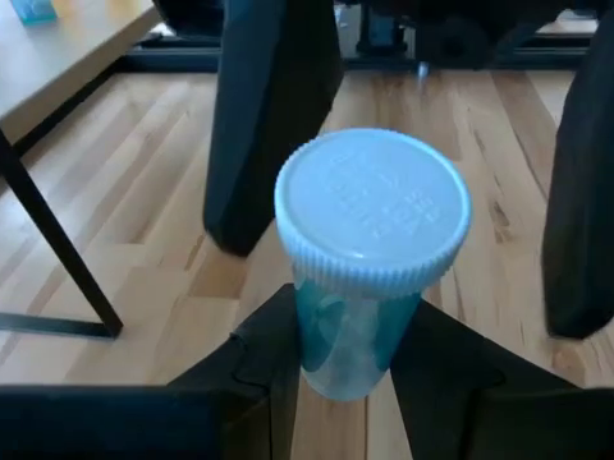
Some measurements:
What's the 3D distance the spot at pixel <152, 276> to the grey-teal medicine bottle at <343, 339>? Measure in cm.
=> 24.8 centimeters
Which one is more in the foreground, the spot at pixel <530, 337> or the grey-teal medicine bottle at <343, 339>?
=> the grey-teal medicine bottle at <343, 339>
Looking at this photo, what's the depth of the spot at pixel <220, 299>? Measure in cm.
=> 27.8 centimeters
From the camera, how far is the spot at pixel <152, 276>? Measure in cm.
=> 29.7 centimeters
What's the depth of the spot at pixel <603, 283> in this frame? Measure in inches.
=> 2.7 inches
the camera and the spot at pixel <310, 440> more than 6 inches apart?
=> yes
